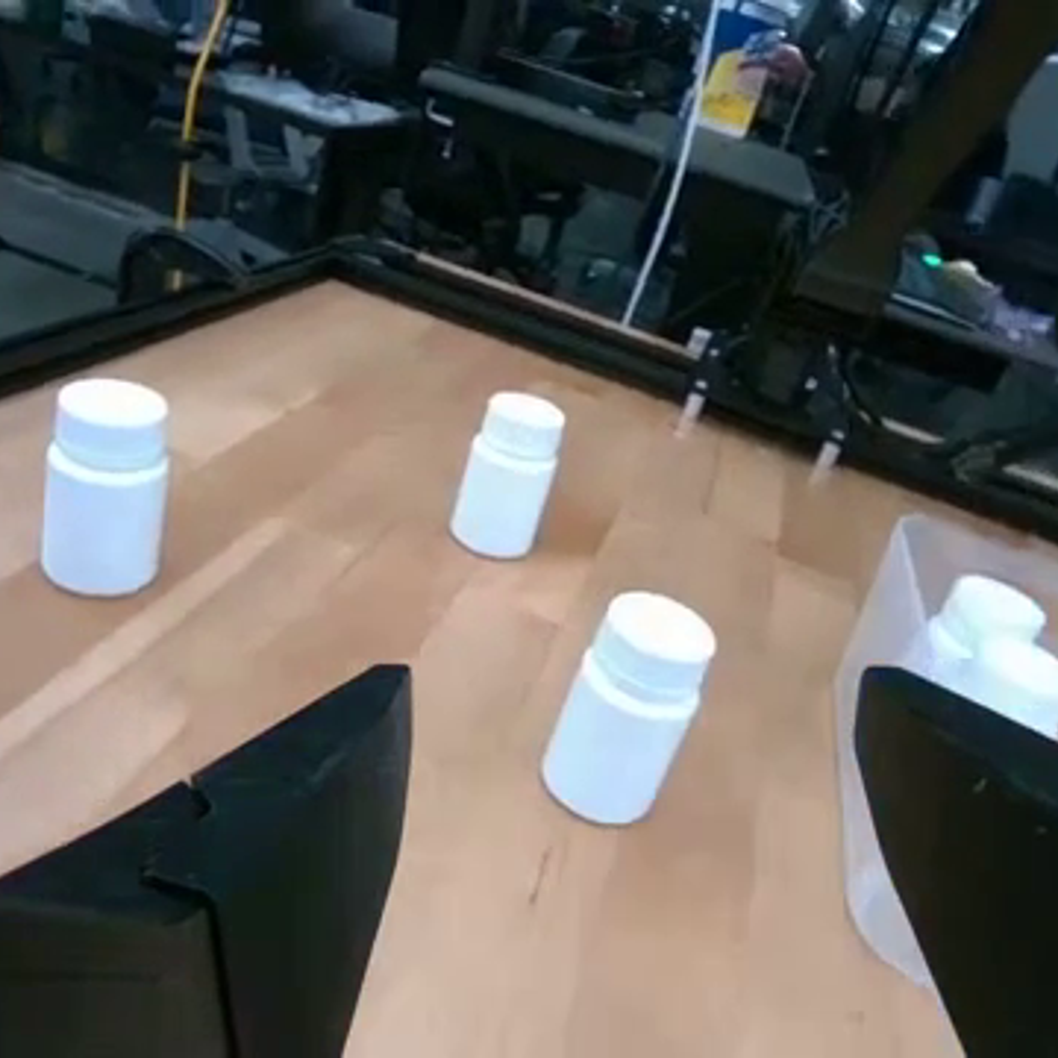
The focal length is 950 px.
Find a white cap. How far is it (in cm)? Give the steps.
Pixel: (113, 412)
Endpoints: (57, 424), (163, 424)
Size in the image = 163 - 57 = 106 px
Real size ~ 3.4 cm
Distance from the camera = focal length * real size / size in the image = 950 * 3.4 / 106 = 30.5 cm
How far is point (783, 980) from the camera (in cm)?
28.5
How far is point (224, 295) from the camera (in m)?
0.635
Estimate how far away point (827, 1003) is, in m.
0.282
